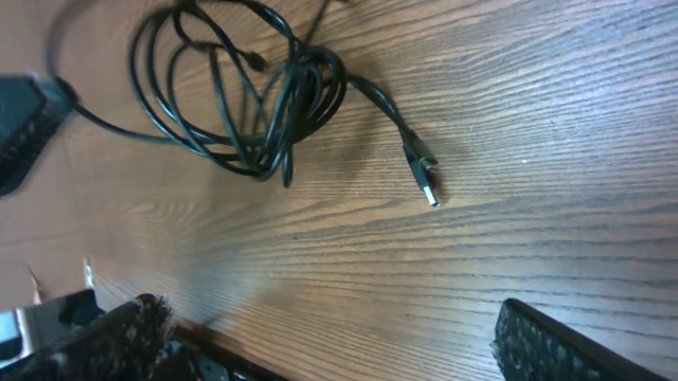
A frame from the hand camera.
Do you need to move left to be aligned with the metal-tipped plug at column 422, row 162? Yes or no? No
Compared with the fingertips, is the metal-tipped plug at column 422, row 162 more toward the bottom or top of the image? Top
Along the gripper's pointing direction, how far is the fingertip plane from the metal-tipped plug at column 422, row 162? 0.151 m
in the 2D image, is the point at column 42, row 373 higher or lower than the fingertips Lower
